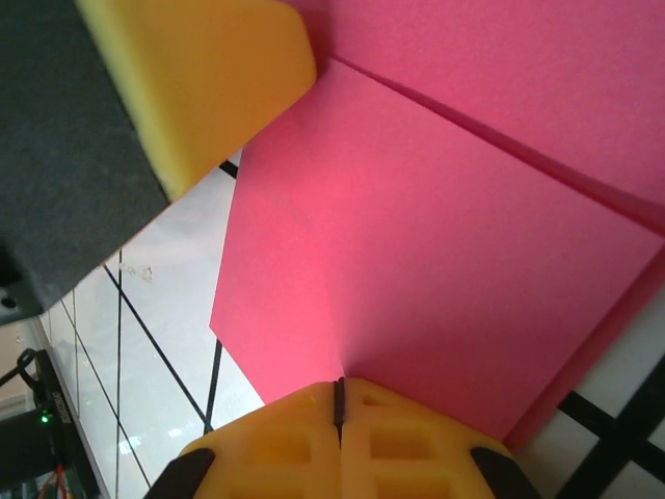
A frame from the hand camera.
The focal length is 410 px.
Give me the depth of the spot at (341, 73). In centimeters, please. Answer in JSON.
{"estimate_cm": 8.2}
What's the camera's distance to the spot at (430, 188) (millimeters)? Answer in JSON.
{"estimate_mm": 72}
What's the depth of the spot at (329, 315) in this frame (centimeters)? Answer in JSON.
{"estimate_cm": 9.6}
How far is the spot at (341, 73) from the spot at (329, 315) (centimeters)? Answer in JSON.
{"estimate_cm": 5.3}
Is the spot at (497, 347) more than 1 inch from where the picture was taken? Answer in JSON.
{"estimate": true}
